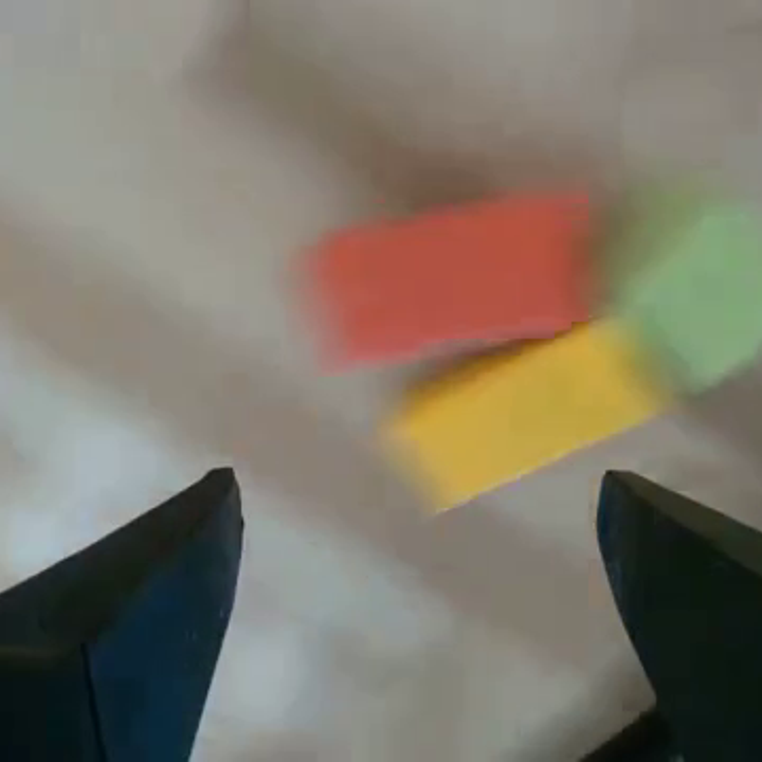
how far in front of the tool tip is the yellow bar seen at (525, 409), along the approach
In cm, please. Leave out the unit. 5.3
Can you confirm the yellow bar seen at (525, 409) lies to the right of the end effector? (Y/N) Y
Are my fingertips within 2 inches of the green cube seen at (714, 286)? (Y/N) N
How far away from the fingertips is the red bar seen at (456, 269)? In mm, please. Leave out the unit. 58
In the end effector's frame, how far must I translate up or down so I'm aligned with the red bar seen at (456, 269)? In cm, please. up by 2.8
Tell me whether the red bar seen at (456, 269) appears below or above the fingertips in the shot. above
